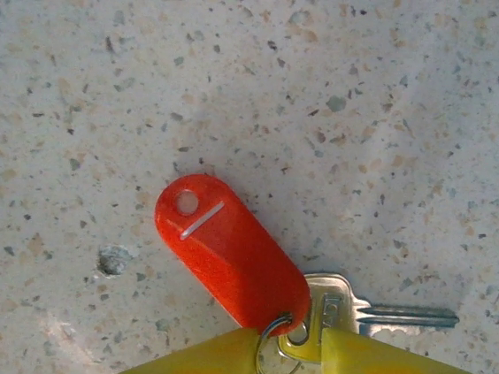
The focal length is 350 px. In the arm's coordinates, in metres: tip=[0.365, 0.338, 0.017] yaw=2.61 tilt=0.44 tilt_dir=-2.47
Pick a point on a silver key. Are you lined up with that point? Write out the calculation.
Silver key: pixel (372, 314)
Going straight down, the gripper lands at: (288, 340)
Gap right in the image ≈ 0.025 m
Gap up in the image ≈ 0.005 m
Image right, in the arm's axes = (cos(yaw), sin(yaw)) = (cos(2.61), sin(2.61)) = (-0.862, 0.507)
Image up, in the arm's axes = (-sin(yaw), cos(yaw)) = (-0.507, -0.862)
Move = gap right × image right + gap up × image up = 0.025 × (-0.862, 0.507) + 0.005 × (-0.507, -0.862) = (-0.024, 0.008) m
Goal = tip + move = (0.365, 0.338) + (-0.024, 0.008) = (0.341, 0.346) m
Length of the move = √((-0.024)² + 0.008²) = 0.025 m
Lined up (within 0.02 m)? 0.025 ≥ 0.02, so no
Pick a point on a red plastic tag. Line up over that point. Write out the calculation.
Red plastic tag: pixel (232, 256)
Going straight down, the gripper lands at: (288, 340)
Gap right in the image ≈ -0.015 m
Gap up in the image ≈ 0.025 m
Image right, in the arm's axes = (cos(yaw), sin(yaw)) = (cos(2.61), sin(2.61)) = (-0.862, 0.507)
Image up, in the arm's axes = (-sin(yaw), cos(yaw)) = (-0.507, -0.862)
Move = gap right × image right + gap up × image up = -0.015 × (-0.862, 0.507) + 0.025 × (-0.507, -0.862) = (0.000, -0.029) m
Goal = tip + move = (0.365, 0.338) + (0.000, -0.029) = (0.365, 0.309) m
Length of the move = √(0.000² + (-0.029)²) = 0.029 m
Already lined up (within 0.02 m)? 0.029 ≥ 0.02, so no
